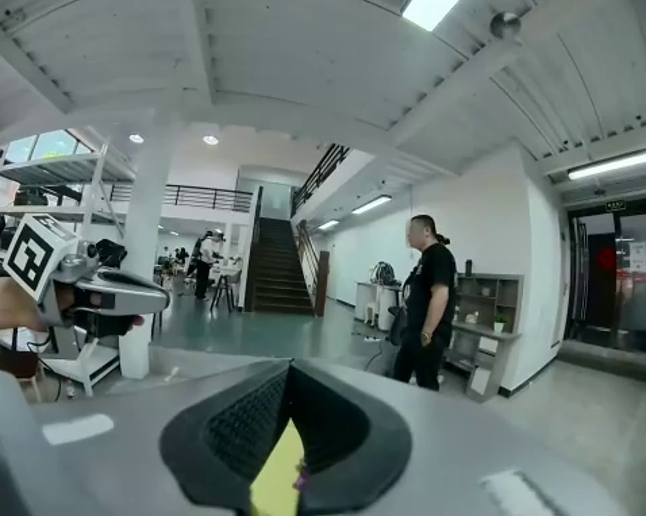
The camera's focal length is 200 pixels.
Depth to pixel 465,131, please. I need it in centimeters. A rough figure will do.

Somewhere near 194 cm.

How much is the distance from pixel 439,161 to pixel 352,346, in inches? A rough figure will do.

Estimated: 105 in.

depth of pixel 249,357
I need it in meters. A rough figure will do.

The depth is 1.76 m.

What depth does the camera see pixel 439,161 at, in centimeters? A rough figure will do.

It's about 248 cm away.

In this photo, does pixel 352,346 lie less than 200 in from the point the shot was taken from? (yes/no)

yes

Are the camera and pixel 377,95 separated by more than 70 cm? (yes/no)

yes

